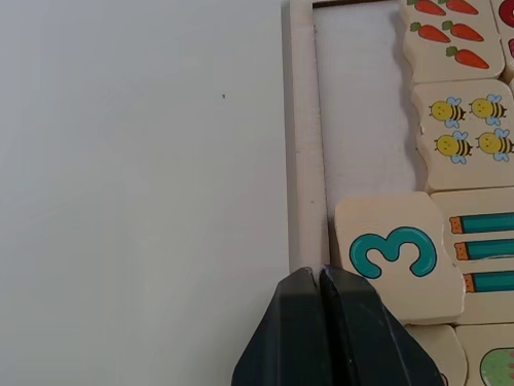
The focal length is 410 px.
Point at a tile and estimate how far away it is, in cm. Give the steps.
Location: (496, 233)
Endpoints: (487, 190), (512, 321)
Apparent size = sqrt((512 - 487)^2 + (321 - 190)^2) = 133 px
True size: about 3.5 cm
Depth = focal length * true size / apparent size = 410 * 3.5 / 133 = 10.8 cm
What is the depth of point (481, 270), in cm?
10.1
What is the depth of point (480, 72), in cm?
12.1
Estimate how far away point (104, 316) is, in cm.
11.2
